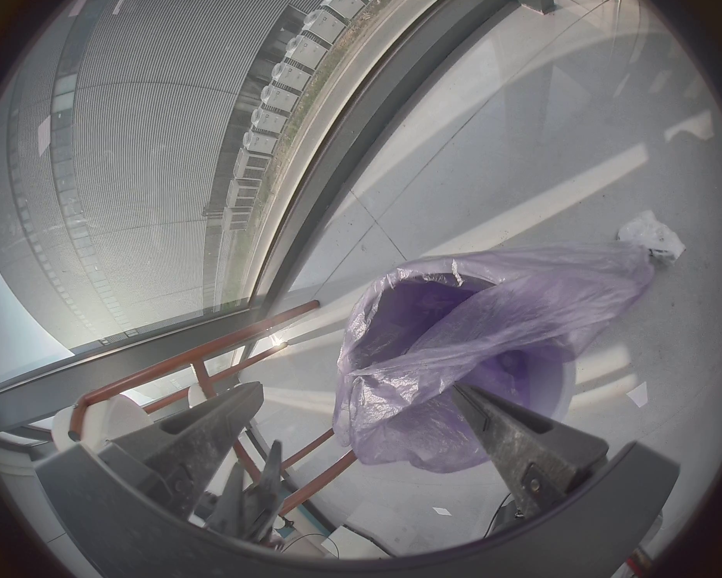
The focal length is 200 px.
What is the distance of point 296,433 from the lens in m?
1.122

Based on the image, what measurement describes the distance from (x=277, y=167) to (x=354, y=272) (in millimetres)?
318

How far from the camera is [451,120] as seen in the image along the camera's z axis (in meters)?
0.290

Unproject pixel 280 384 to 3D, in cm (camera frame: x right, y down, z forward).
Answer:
(-46.0, 54.3, 103.6)

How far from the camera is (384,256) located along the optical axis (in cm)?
45.1

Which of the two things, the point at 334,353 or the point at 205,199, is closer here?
the point at 205,199

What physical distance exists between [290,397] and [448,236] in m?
1.095

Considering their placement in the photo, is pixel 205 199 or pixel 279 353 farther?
pixel 279 353

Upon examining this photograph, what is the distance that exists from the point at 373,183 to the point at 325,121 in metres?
0.178

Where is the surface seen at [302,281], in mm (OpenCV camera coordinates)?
(-199, -25, 664)

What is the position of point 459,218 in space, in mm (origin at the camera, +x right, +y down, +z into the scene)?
(181, -127, 336)

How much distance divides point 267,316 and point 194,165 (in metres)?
0.732

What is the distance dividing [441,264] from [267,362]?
1.186 metres

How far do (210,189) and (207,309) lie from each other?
555 mm

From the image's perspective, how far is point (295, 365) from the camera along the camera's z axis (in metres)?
0.841

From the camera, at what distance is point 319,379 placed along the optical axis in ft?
2.438

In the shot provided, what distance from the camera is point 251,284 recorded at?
2.526 feet

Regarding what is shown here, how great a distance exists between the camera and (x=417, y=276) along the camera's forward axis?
6.52 inches

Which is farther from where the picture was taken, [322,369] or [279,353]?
[279,353]

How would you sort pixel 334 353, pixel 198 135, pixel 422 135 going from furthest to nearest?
pixel 334 353 > pixel 422 135 > pixel 198 135

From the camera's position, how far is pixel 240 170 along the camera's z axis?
35.2 centimetres

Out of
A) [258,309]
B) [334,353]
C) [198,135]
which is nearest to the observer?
[198,135]

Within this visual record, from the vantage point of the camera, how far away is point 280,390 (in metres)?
1.056
